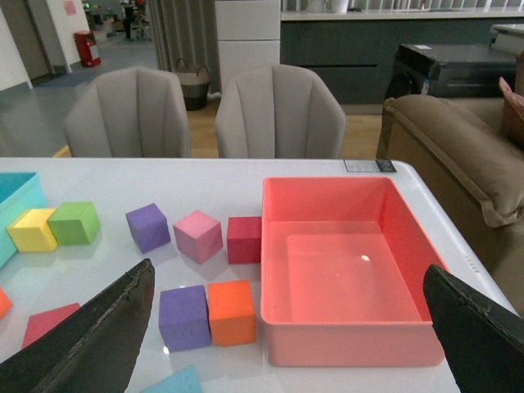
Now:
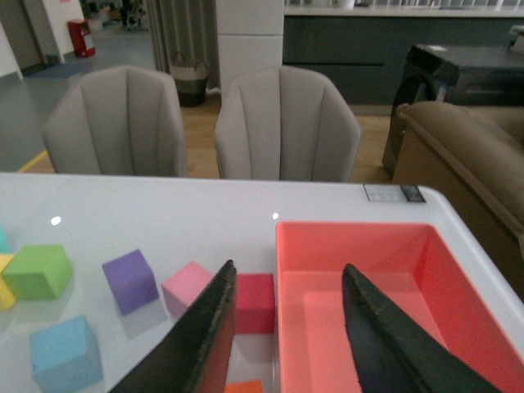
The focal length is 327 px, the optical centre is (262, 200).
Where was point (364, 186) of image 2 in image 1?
[344, 161]
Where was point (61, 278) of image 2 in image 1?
[92, 228]
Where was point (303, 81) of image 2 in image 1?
[292, 75]
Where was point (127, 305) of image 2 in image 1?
[146, 243]
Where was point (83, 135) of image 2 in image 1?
[99, 129]
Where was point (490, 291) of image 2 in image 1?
[441, 233]
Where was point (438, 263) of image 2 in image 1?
[393, 206]
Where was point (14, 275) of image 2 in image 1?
[57, 221]
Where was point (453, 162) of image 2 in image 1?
[432, 146]
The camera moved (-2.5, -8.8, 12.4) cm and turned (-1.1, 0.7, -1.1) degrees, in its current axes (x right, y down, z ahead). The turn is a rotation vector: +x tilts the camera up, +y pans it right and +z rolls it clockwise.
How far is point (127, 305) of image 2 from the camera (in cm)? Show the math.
Same point in image 1: (146, 243)
Lens distortion: small
With the camera's turn undone = (146, 243) rotated by (1.1, -0.7, 1.1) degrees = (141, 235)
Parallax in y = 235 - 305 = -70 px
Pixels from centre = 235 - 200 = 35 px
Depth = (focal length * move down - pixels from centre * move ahead) / parallax = (327 * (-8.8) - 35 * 12.4) / (-70) = (-2877.6 - 434) / (-70) = -3311.6 / (-70) = 47.3 cm
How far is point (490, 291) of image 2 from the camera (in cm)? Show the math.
Same point in image 1: (441, 233)
Lens distortion: small
With the camera's turn undone = (441, 233) rotated by (1.1, -0.7, 1.1) degrees = (435, 230)
Parallax in y = 230 - 291 = -61 px
Pixels from centre = 230 - 200 = 30 px
Depth = (focal length * move down - pixels from centre * move ahead) / parallax = (327 * (-8.8) - 30 * 12.4) / (-61) = (-2877.6 - 372) / (-61) = -3249.6 / (-61) = 53.3 cm
